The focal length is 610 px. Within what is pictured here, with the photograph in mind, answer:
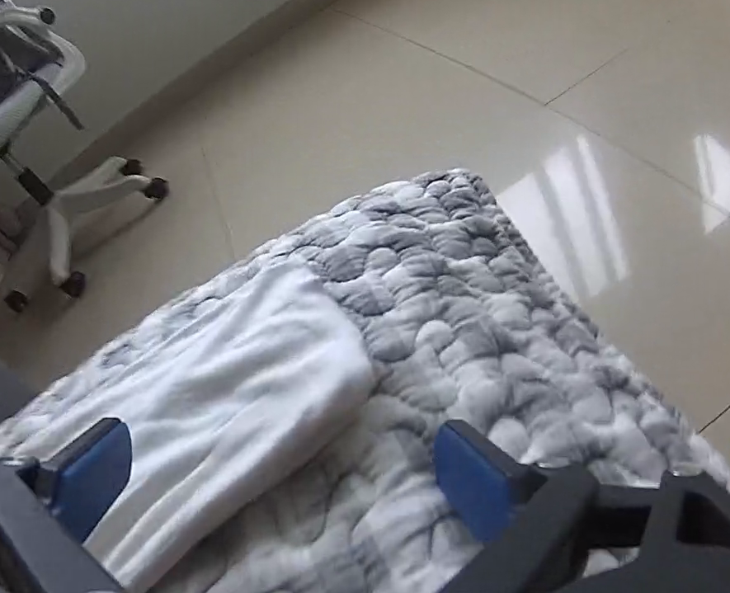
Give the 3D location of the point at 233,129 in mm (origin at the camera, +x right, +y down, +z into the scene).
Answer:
(-347, -450, 1575)

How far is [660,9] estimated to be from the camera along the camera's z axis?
0.99 meters

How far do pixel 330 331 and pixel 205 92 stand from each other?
1.94 m

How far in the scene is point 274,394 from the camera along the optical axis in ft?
0.63

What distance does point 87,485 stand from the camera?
9.9cm

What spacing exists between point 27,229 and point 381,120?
1.36 m

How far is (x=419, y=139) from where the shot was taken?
1084 millimetres

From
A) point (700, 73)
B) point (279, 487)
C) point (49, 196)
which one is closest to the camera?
point (279, 487)

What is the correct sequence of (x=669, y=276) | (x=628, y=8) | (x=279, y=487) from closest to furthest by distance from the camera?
1. (x=279, y=487)
2. (x=669, y=276)
3. (x=628, y=8)

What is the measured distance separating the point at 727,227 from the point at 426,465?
25.09 inches

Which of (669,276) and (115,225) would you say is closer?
(669,276)

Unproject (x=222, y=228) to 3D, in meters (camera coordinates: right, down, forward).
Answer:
(-0.290, -0.139, 1.226)

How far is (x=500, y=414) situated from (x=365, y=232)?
0.371 feet

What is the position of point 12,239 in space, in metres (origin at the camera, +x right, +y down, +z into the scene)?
(-1.217, -0.198, 1.877)

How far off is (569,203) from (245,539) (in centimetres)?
72.5

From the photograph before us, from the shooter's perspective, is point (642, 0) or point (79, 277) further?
point (79, 277)

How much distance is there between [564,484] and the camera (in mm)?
87

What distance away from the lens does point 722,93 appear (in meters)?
0.77

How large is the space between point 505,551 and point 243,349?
0.15 meters

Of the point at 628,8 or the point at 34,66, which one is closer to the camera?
the point at 628,8

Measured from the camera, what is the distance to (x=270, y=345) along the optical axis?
8.06 inches

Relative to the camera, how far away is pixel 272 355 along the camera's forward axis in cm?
20.3

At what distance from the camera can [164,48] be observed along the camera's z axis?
188.9 cm
